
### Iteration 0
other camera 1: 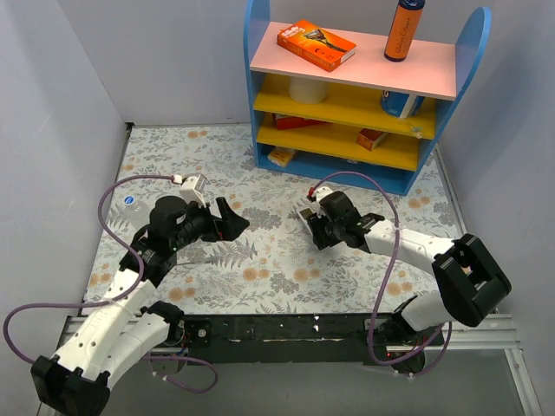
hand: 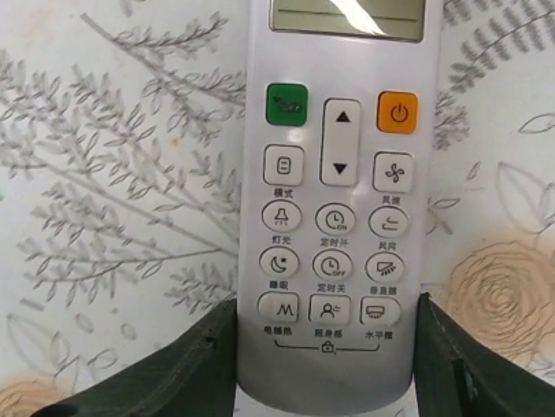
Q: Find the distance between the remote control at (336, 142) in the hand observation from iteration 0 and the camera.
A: Maybe 128 millimeters.
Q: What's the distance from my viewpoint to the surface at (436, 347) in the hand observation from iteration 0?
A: About 105 millimeters.

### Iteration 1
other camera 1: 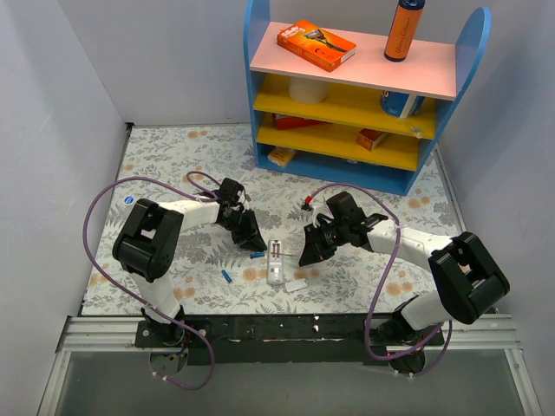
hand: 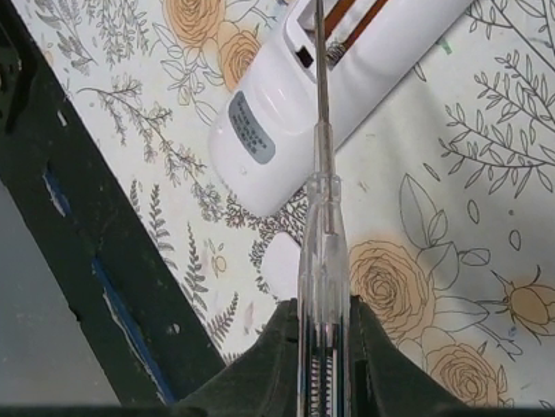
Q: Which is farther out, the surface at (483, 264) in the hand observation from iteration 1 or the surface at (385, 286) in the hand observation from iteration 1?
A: I think the surface at (385, 286) in the hand observation from iteration 1.
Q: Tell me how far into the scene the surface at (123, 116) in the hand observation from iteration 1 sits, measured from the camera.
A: Approximately 290 millimeters.
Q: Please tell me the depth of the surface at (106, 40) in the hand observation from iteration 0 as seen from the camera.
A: Its depth is about 173 millimeters.
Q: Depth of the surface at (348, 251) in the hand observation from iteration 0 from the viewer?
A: About 130 millimeters.
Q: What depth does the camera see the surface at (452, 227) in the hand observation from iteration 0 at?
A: Around 167 millimeters.
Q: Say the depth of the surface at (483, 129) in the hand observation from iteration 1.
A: Estimated at 157 millimeters.
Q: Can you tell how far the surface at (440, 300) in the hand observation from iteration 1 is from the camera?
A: It's 177 millimeters away.
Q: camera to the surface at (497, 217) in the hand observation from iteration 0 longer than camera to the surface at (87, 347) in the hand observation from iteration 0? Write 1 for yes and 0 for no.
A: 0
